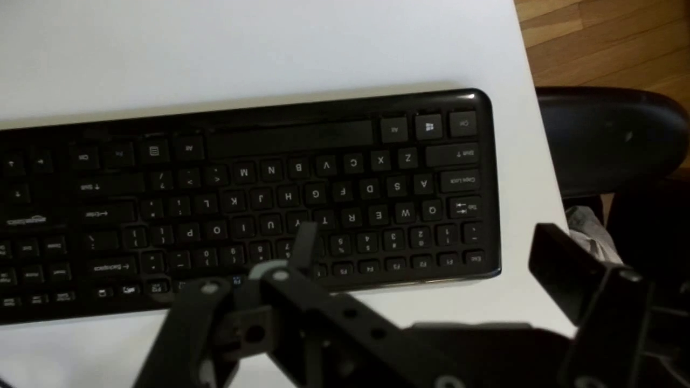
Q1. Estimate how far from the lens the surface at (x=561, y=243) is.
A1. The depth is 13.8 centimeters.

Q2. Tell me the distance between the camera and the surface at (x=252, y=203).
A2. About 27.4 centimeters from the camera.

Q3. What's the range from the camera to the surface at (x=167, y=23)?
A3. Depth: 27.3 centimeters.

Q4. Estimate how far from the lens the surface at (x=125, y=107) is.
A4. Estimated at 28.1 centimeters.

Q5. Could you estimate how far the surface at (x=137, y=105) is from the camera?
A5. About 28.1 centimeters from the camera.

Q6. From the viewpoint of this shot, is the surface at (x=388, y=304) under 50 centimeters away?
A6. yes

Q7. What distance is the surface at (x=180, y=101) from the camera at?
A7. Its depth is about 28.1 centimeters.

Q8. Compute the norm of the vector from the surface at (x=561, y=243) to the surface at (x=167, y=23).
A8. Estimated: 27.6 centimeters.

